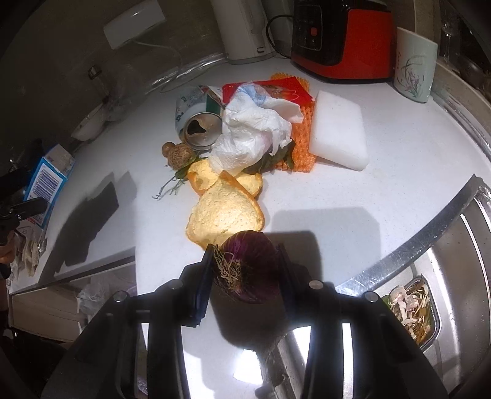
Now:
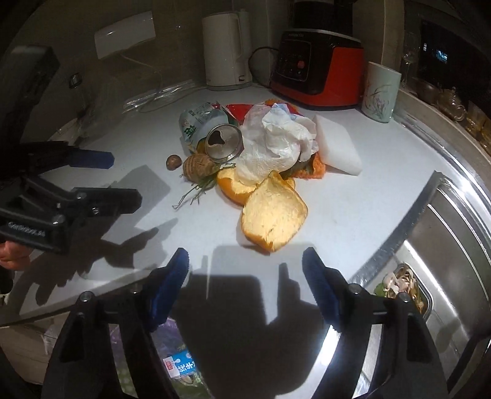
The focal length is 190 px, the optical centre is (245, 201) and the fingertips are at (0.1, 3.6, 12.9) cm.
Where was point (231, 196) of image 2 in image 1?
[197, 191]
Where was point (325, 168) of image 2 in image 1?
[314, 160]
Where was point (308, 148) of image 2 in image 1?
[273, 141]
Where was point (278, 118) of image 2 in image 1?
[240, 106]
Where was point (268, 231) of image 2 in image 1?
[220, 232]
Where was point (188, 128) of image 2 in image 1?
[179, 115]
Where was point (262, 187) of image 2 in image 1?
[215, 186]
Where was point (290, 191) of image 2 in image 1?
[243, 194]
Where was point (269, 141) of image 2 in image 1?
[232, 132]
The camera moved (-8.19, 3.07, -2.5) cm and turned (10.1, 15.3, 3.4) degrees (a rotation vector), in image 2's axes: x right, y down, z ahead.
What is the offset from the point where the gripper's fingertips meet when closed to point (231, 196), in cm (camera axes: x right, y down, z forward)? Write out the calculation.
In image 1: (197, 191)
Lens distortion: small
With the camera's turn undone = (197, 191) rotated by (-10.1, -15.3, -3.4) degrees = (137, 230)
Shift in x = 137 - 231 = -94 px
Pixels from centre = 137 - 245 = -108 px
Depth = (focal length * move right - pixels from centre * move ahead) / shift = (190 * (-8.19) - (-108) * (-2.5)) / (-94) = (-1556.1 - 270) / (-94) = -1826.1 / (-94) = 19.4 cm
Right of the camera = (x - centre x) * depth / focal length = (231 - 245) * 19.4 / 190 = -1.4 cm
Down from the camera = (y - centre y) * depth / focal length = (196 - 201) * 19.4 / 190 = -0.5 cm
From the fingertips = (right, down, depth) - fingertips = (-1.4, -0.5, 19.4) - (0.1, 3.6, 12.9) = (-1.5, -4.1, 6.5) cm
Would closing now pinch that exact spot? no
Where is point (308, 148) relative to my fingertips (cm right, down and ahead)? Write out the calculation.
In image 1: (273, 141)
Lens distortion: small
With the camera's turn undone = (273, 141) rotated by (-10.1, -15.3, -3.4) degrees = (219, 176)
Shift in x = 219 - 308 = -89 px
Pixels from centre = 219 - 245 = -26 px
Depth = (focal length * move right - pixels from centre * move ahead) / shift = (190 * (-8.19) - (-26) * (-2.5)) / (-89) = (-1556.1 - 65) / (-89) = -1621.1 / (-89) = 18.2 cm
Right of the camera ≈ 6.5 cm
Down from the camera ≈ -5.5 cm
From the fingertips = (right, down, depth) - fingertips = (6.5, -5.5, 18.2) - (0.1, 3.6, 12.9) = (6.4, -9.1, 5.3) cm
Would closing now pinch that exact spot? no
